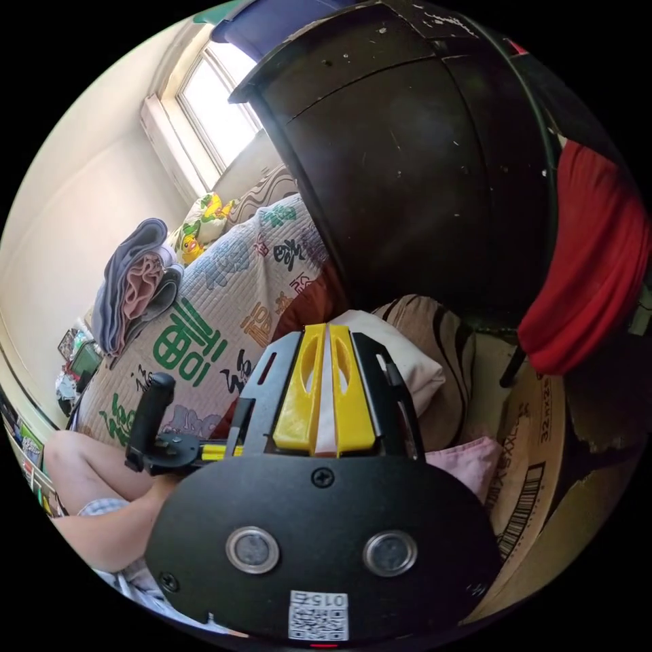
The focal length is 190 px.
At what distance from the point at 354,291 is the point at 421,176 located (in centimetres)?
40.3

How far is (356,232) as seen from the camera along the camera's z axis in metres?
0.48

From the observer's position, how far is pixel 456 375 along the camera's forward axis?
292 millimetres

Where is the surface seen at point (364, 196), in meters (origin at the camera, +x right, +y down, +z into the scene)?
(0.090, -0.320, 0.390)

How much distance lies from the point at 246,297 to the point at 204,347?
16.2 cm

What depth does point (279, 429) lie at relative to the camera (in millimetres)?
62

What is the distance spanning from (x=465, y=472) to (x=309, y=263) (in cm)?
58.1

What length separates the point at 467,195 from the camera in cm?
26.3

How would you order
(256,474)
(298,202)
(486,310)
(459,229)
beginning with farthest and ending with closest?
(298,202) → (486,310) → (459,229) → (256,474)

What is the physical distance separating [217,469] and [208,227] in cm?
157.7

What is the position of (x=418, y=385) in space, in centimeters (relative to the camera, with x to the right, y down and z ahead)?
(11.5, 6.9, 21.8)

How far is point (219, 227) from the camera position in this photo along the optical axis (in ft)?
3.83

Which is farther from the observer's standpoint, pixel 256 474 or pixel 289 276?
pixel 289 276

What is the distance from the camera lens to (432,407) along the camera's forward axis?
0.871ft

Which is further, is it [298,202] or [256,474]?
[298,202]

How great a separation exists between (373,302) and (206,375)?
0.55 m

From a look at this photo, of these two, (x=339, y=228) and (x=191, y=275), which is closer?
(x=191, y=275)

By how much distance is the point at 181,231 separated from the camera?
3.305 feet

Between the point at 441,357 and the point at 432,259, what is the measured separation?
264 mm

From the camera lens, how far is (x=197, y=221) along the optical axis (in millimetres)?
1064

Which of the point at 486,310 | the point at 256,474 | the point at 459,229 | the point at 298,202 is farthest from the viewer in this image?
the point at 298,202

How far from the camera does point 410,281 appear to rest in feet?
1.67

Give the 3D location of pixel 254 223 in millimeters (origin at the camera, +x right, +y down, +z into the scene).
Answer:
(-213, -311, 488)
